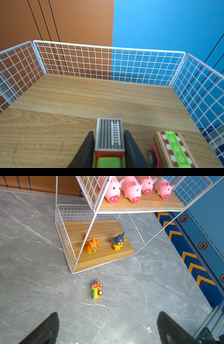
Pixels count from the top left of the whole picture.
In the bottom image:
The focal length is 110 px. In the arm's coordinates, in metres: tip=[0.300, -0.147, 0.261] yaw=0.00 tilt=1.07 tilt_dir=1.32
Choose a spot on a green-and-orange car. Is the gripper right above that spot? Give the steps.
Green-and-orange car: at (97, 290)
Spot straight below the gripper: (69, 324)
Error right in the picture ≈ 0.064 m
Error up in the picture ≈ 0.085 m
Picture right, in the arm's axes = (cos(yaw), sin(yaw)) = (cos(0.00), sin(0.00)) = (1.000, 0.000)
Picture up, in the arm's axes = (-sin(yaw), cos(yaw)) = (0.000, 1.000)
Move = error right × picture right + error up × picture up = 0.064 × (1.000, 0.000) + 0.085 × (0.000, 1.000) = (0.064, 0.085) m
New position = tip + move = (0.300, -0.147) + (0.064, 0.085) = (0.364, -0.062) m
Length of the move = √(0.064² + 0.085²) = 0.106 m
Lined up (within 0.02 m)? 0.106 ≥ 0.02, so no
